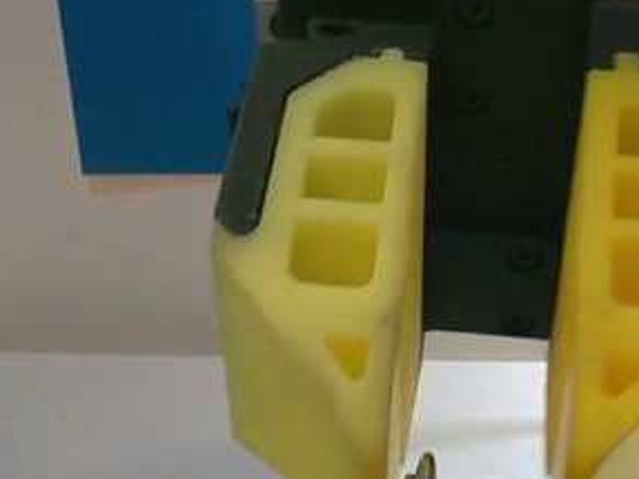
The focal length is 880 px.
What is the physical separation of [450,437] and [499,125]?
1.406ft

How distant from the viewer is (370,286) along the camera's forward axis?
10.1 centimetres

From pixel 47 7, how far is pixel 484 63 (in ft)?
2.170

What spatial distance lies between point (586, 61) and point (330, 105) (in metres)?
0.038

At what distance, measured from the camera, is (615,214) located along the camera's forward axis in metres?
0.108

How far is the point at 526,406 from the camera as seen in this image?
578mm

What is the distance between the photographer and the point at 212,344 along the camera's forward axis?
0.793m

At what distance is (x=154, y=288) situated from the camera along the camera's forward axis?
785 millimetres

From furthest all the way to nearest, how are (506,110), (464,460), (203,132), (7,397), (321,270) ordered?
(203,132), (7,397), (464,460), (506,110), (321,270)

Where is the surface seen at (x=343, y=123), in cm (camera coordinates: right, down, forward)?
(0.4, -1.6, 12.5)

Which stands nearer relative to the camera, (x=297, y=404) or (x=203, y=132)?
(x=297, y=404)

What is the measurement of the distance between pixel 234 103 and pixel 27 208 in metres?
0.211

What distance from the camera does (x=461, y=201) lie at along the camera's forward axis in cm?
15.6

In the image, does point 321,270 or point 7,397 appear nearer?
point 321,270

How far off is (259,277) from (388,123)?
3.4cm

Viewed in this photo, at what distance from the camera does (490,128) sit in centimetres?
14.7

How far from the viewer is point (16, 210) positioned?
0.791 m

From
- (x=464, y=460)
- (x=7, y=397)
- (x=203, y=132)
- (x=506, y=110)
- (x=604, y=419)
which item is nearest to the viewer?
(x=604, y=419)

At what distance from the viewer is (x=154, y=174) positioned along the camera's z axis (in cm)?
75.7

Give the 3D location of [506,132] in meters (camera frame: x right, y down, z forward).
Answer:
(0.032, -0.018, 0.147)

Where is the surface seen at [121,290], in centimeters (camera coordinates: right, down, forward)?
(-17.3, 4.6, 79.2)

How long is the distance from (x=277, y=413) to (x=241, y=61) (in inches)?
25.14
